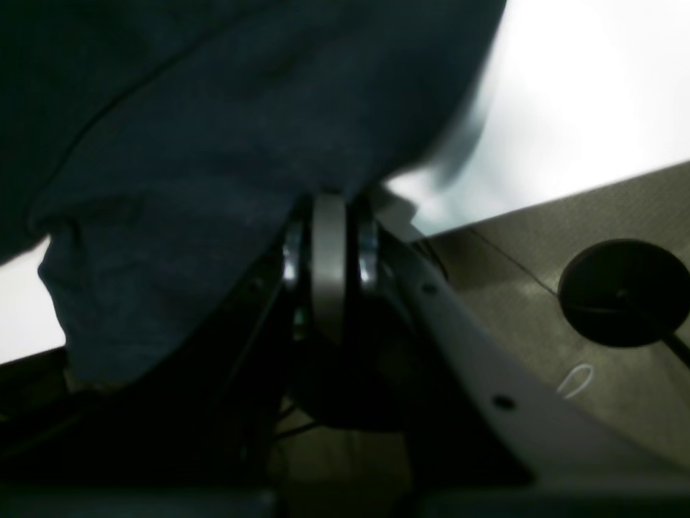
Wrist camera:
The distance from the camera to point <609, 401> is 82.6 centimetres.
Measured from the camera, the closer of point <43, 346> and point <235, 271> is point <235, 271>.
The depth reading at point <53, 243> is 16.0 centimetres.
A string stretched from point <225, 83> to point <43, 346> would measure 16.9 centimetres.
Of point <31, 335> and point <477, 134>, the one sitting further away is point <31, 335>.
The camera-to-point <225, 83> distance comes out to 12.5 centimetres.
